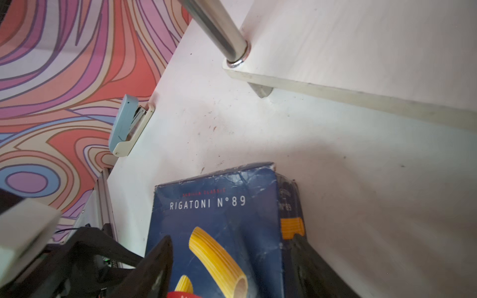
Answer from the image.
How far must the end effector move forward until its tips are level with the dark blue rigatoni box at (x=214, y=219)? 1.3 in
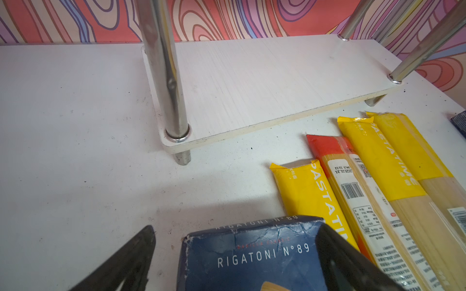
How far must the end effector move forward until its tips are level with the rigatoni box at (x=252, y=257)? 0.9 in
